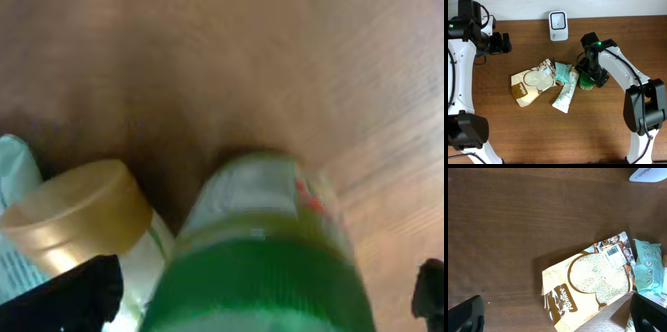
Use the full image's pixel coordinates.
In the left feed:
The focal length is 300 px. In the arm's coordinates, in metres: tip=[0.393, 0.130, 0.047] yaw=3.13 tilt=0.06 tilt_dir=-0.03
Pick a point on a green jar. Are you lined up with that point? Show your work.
Green jar: at (261, 249)
Spot straight below the gripper: (269, 190)
Error right in the picture ≈ 0.000 m
Error up in the picture ≈ 0.016 m (measured parallel to the ground, though from here the point appears below the landing spot)
Picture right, in the arm's axes = (cos(yaw), sin(yaw)) = (cos(3.13), sin(3.13)) = (-1.000, 0.012)
Picture up, in the arm's axes = (-sin(yaw), cos(yaw)) = (-0.012, -1.000)
Move = error right · picture right + error up · picture up = 0.000 · (-1.000, 0.012) + 0.016 · (-0.012, -1.000) = (0.000, -0.016) m
Goal = tip + move = (0.393, 0.130) + (0.000, -0.016) = (0.393, 0.114) m
Distance to move = √(0.000² + (-0.016)²) = 0.016 m
Lined up (within 0.02 m)? 0.016 < 0.02, so yes
